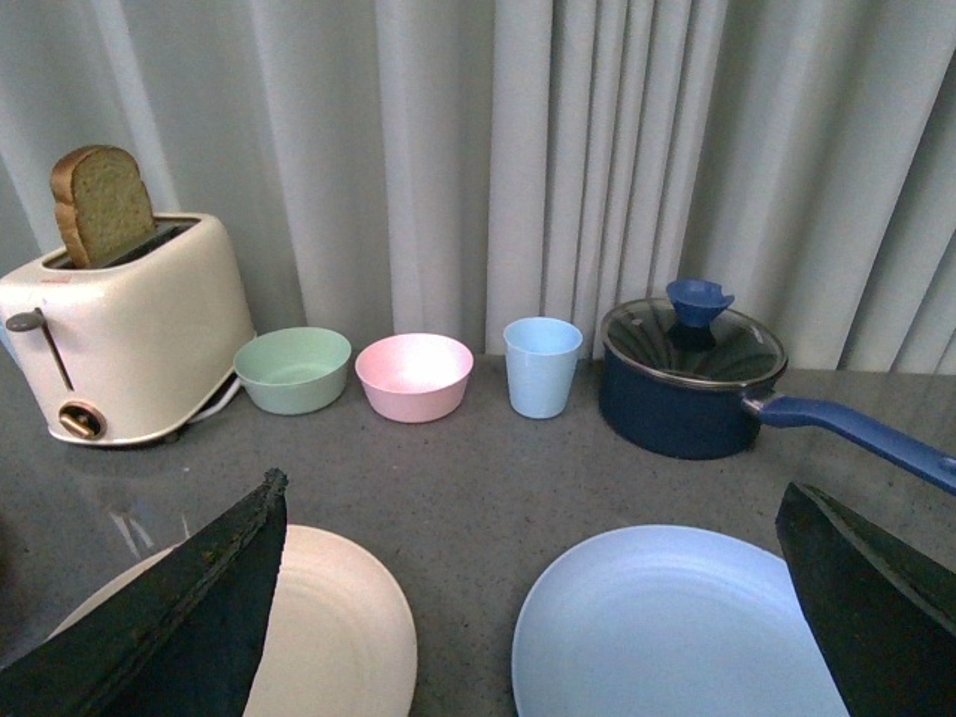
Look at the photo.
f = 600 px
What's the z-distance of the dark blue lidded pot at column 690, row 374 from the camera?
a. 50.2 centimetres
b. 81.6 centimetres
a

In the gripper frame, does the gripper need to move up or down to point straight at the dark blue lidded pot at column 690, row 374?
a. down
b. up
a

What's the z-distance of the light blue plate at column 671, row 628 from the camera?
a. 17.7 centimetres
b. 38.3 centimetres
b

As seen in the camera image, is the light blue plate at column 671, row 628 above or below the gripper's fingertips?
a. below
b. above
a

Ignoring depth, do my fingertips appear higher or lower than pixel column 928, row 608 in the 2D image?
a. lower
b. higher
b

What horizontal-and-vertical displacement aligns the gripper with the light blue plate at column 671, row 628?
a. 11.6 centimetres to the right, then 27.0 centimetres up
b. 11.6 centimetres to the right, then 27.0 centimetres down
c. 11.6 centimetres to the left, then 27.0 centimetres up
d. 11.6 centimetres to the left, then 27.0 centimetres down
b

